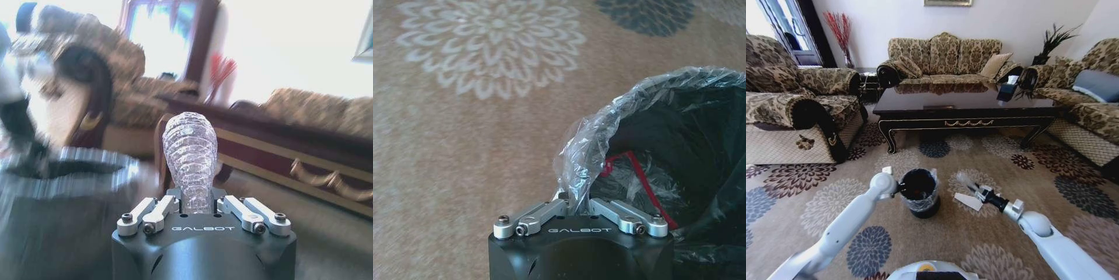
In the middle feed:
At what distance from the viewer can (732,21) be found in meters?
0.76

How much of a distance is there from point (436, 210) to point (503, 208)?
0.382 feet

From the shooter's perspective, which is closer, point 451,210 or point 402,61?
point 451,210

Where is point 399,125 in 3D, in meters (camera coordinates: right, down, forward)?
(-0.316, -0.036, 0.448)

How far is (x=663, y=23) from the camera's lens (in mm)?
698

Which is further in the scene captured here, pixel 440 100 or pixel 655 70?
pixel 655 70

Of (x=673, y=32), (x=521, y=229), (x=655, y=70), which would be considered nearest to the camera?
(x=521, y=229)

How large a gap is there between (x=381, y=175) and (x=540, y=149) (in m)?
0.30

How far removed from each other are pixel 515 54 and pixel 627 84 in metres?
0.29

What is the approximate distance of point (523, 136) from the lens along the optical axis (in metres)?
0.49

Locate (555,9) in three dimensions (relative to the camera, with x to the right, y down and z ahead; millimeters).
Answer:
(-14, -371, 634)

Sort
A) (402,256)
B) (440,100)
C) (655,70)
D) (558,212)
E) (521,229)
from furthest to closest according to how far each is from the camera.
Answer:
(655,70)
(440,100)
(402,256)
(558,212)
(521,229)

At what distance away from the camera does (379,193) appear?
0.40m

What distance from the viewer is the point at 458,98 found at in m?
0.49

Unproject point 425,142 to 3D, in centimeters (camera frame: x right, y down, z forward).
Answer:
(-26.4, -0.3, 44.6)

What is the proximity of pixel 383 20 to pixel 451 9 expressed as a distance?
0.484ft

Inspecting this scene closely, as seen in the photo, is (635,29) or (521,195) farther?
(635,29)

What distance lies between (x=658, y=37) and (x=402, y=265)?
81.0 cm

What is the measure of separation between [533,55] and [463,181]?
1.117 ft

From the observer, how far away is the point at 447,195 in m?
0.42

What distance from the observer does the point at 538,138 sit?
49.4 centimetres

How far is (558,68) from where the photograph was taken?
567 mm

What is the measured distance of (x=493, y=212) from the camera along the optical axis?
427 millimetres
